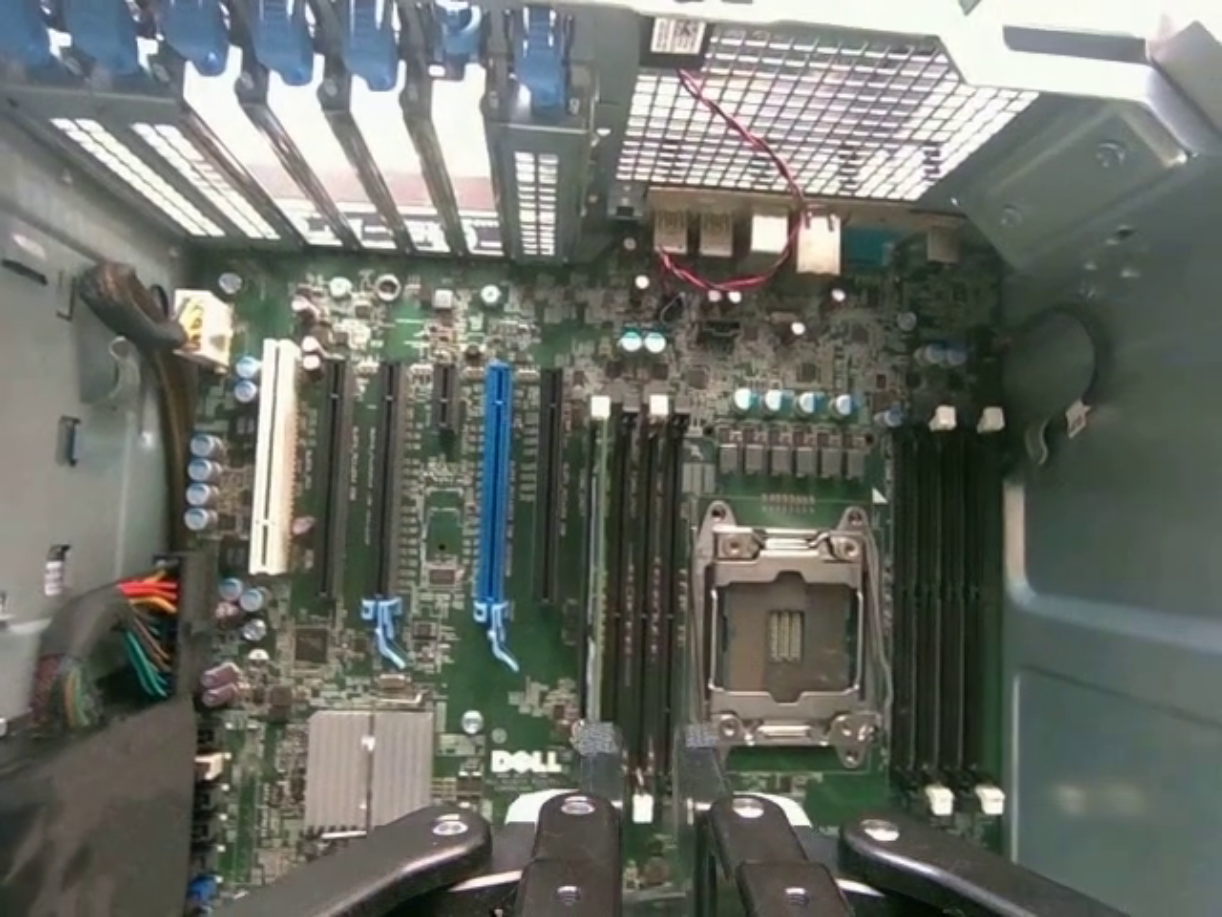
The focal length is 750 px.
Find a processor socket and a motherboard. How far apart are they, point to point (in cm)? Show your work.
Processor socket: pixel (787, 600), depth ~ 29.9 cm
Motherboard: pixel (516, 507), depth ~ 29.6 cm
Gap across the image ~ 11.4 cm
Depth gap = 29.9 - 29.6 = 0.3 cm
Total distance = sqrt(gap across the image**2 + depth gap**2) = sqrt(11.4**2 + 0.3**2) = 11.4 cm
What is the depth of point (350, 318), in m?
0.296
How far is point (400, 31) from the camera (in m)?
0.183
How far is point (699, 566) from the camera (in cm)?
29.7
